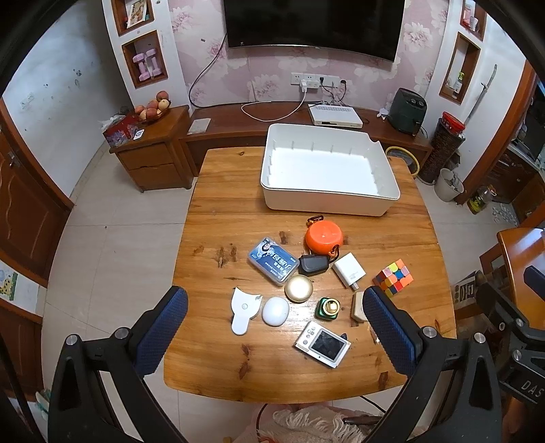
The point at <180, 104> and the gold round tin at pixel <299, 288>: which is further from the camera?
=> The point at <180, 104>
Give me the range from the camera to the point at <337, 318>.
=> 0.358 metres
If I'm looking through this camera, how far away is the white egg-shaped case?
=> 0.350 metres
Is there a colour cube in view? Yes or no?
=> Yes
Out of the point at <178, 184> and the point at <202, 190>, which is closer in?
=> The point at <202, 190>
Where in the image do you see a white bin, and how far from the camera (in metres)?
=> <328, 170>, 0.543 metres
